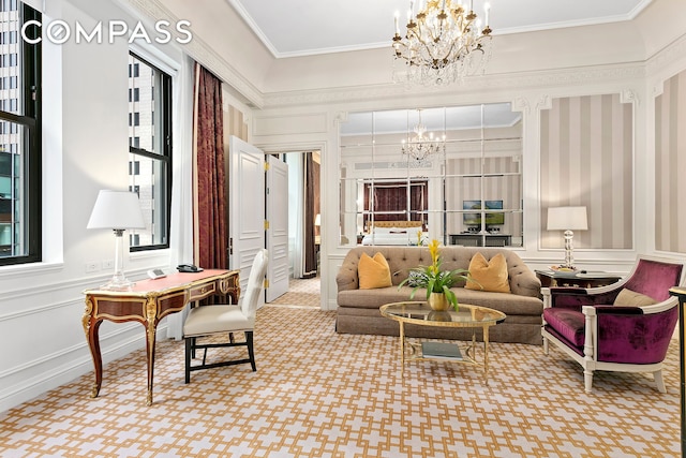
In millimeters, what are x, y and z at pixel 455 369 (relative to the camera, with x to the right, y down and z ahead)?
(970, 1216, 3207)

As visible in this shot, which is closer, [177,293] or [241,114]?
[177,293]

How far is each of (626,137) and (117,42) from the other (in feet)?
18.5

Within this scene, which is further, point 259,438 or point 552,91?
point 552,91

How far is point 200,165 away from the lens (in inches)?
165

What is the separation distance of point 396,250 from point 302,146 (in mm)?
2076

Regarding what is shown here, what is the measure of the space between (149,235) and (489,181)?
4231 mm

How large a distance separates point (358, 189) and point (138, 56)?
120 inches

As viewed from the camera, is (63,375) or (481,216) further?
(481,216)

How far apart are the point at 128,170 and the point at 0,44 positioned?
1.22m

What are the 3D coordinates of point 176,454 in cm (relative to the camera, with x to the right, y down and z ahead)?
(-89, 120, 198)

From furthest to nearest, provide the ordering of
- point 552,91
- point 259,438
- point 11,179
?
point 552,91 → point 11,179 → point 259,438

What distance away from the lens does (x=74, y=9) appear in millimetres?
2930

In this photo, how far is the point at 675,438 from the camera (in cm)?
213

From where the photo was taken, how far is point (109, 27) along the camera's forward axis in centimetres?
328

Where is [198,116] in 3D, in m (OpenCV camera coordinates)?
(-1.63, -1.28, 4.20)

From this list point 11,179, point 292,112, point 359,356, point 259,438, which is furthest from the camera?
point 292,112

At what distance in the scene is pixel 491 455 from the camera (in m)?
1.99

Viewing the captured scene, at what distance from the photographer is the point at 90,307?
260 centimetres

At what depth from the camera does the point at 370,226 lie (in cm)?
534

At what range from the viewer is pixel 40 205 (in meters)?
2.83

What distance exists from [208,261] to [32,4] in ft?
8.71

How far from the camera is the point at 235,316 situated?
3.01 meters
